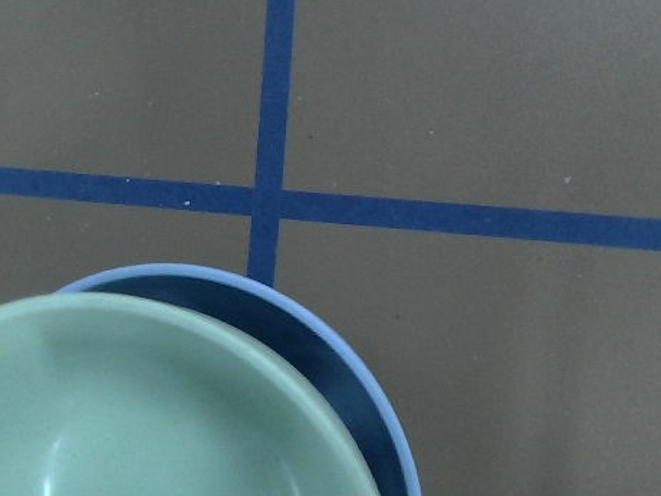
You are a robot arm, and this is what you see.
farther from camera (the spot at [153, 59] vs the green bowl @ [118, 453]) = spot at [153, 59]
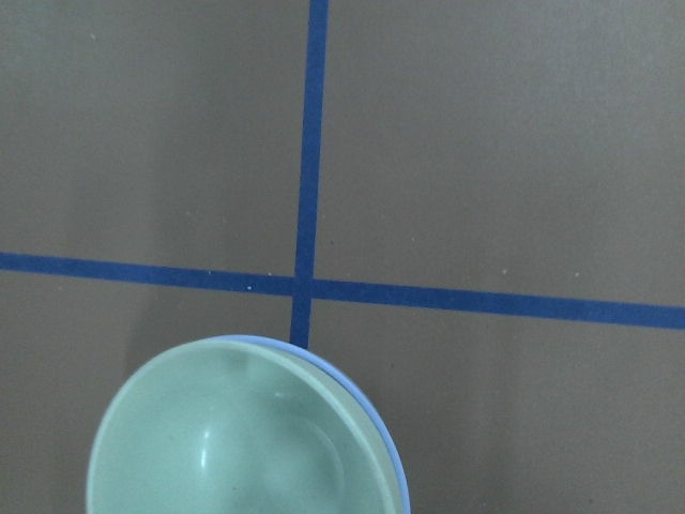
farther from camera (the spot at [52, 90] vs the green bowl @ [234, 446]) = spot at [52, 90]
